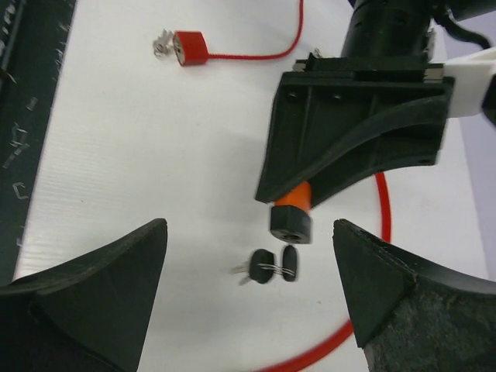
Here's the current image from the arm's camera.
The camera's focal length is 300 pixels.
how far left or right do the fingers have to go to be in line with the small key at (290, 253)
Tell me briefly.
I'd say 26mm right.
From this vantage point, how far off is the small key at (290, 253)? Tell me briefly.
About 197mm.
